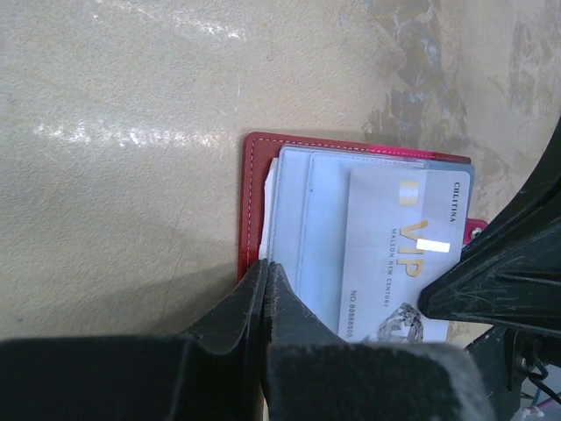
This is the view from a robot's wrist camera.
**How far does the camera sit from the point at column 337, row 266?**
It's 15.6 cm away.

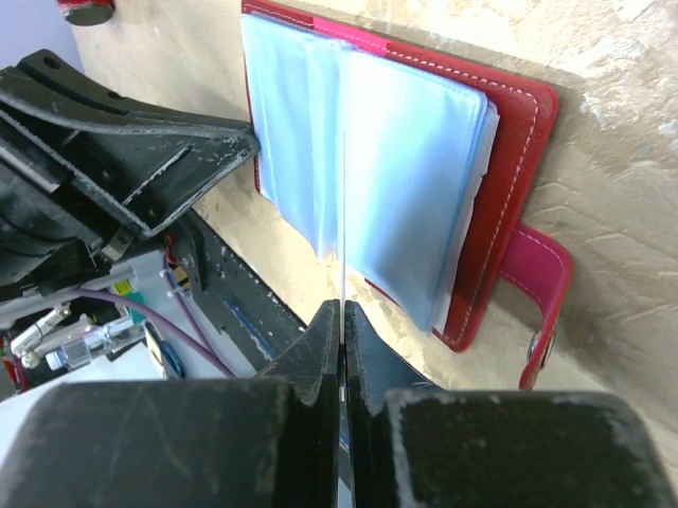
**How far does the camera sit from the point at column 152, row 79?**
It's 34.0 cm away.

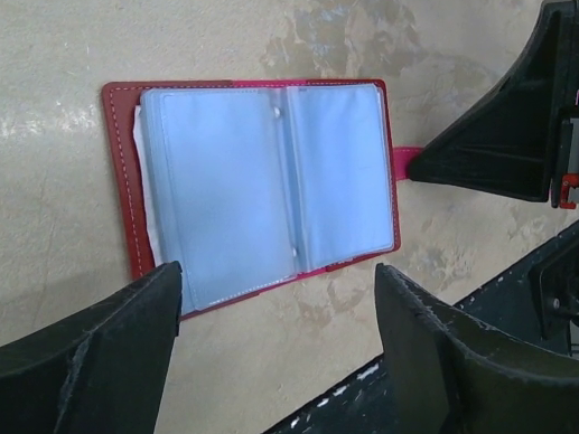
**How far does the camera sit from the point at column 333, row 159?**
It's 23.0 cm away.

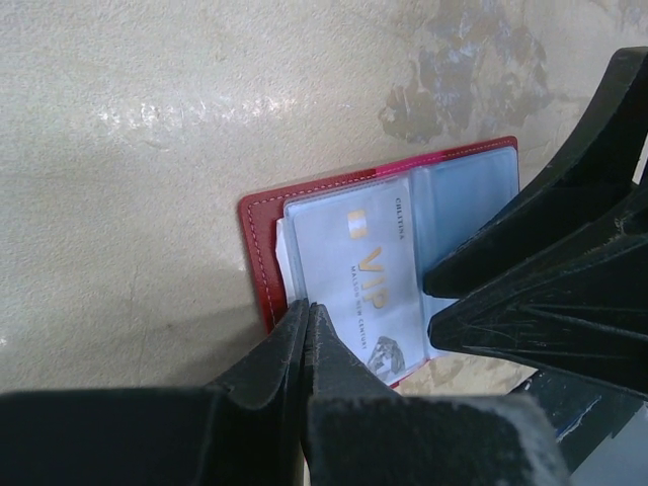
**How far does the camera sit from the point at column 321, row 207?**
It's 14.7 cm away.

